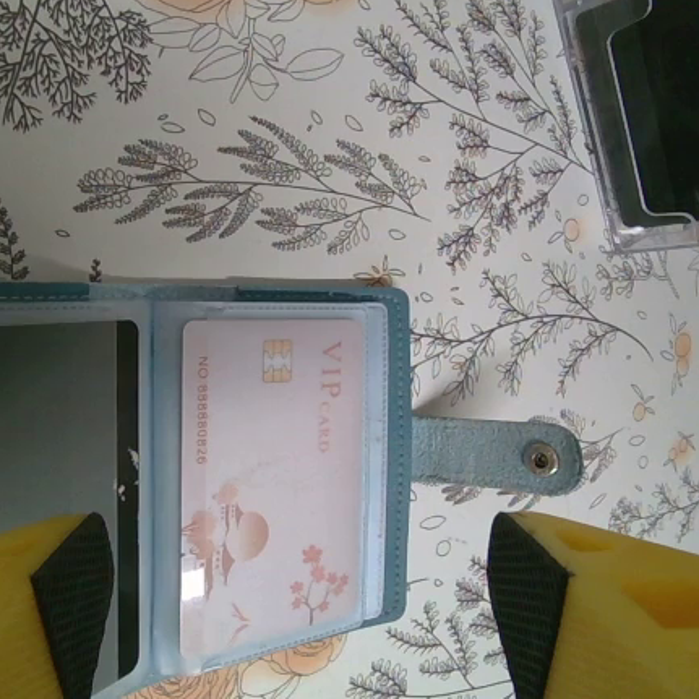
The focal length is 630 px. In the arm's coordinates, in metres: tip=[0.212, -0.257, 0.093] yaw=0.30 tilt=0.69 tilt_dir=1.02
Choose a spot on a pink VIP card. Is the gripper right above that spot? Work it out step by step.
Pink VIP card: pixel (276, 488)
Going straight down, the gripper lands at: (152, 451)
Gap right in the picture ≈ 0.034 m
Gap up in the picture ≈ -0.015 m
Picture right, in the arm's axes = (cos(yaw), sin(yaw)) = (cos(0.30), sin(0.30)) = (0.955, 0.296)
Picture up, in the arm's axes = (-sin(yaw), cos(yaw)) = (-0.296, 0.955)
Move = gap right × picture right + gap up × picture up = 0.034 × (0.955, 0.296) + (-0.015) × (-0.296, 0.955) = (0.037, -0.004) m
Target = tip + move = (0.212, -0.257) + (0.037, -0.004) = (0.249, -0.261) m
Length of the move = √(0.037² + (-0.004)²) = 0.037 m
Lined up (within 0.02 m)? 0.037 ≥ 0.02, so no
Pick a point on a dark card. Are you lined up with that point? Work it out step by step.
Dark card: pixel (10, 440)
Going straight down, the gripper lands at: (152, 451)
Gap right in the picture ≈ -0.033 m
Gap up in the picture ≈ 0.009 m
Picture right, in the arm's axes = (cos(yaw), sin(yaw)) = (cos(0.30), sin(0.30)) = (0.955, 0.296)
Picture up, in the arm's axes = (-sin(yaw), cos(yaw)) = (-0.296, 0.955)
Move = gap right × picture right + gap up × picture up = -0.033 × (0.955, 0.296) + 0.009 × (-0.296, 0.955) = (-0.034, -0.001) m
Target = tip + move = (0.212, -0.257) + (-0.034, -0.001) = (0.178, -0.258) m
Length of the move = √((-0.034)² + (-0.001)²) = 0.034 m
Lined up (within 0.02 m)? 0.034 ≥ 0.02, so no
